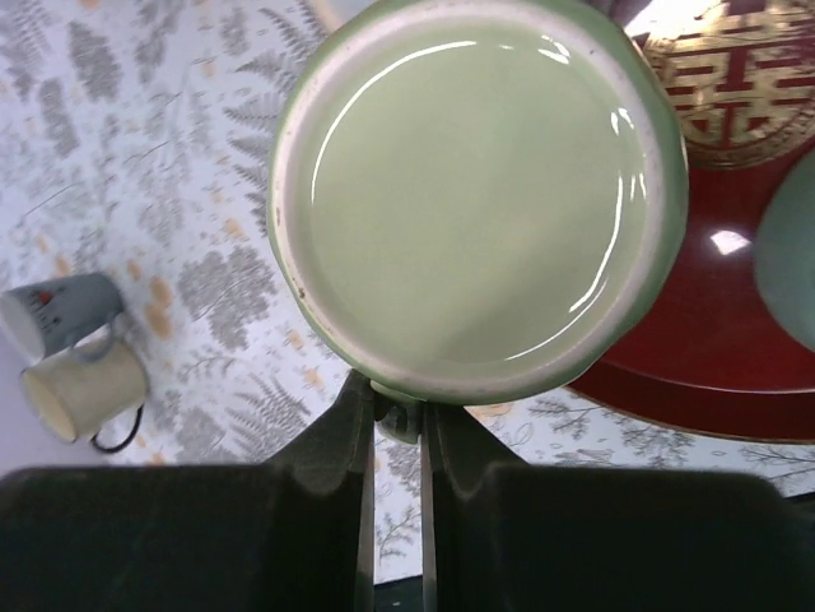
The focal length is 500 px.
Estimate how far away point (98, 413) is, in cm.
50.7
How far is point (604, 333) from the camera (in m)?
0.086
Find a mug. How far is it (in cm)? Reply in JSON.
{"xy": [46, 315], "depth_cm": 44.2}
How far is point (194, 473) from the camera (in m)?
0.034
